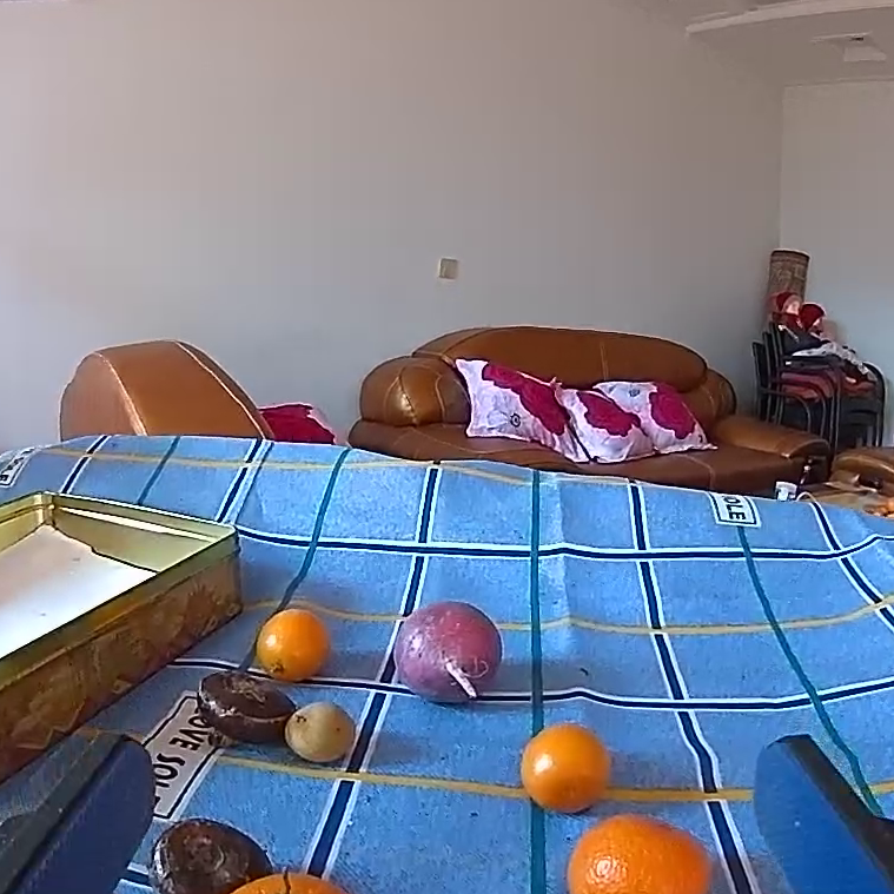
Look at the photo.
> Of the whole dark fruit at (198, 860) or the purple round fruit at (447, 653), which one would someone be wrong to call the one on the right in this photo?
The whole dark fruit.
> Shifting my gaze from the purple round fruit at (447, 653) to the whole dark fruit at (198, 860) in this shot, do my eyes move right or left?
Left.
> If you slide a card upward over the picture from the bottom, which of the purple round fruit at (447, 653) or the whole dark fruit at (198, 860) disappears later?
The purple round fruit.
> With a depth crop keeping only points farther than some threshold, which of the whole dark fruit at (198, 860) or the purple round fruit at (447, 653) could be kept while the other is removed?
The purple round fruit.
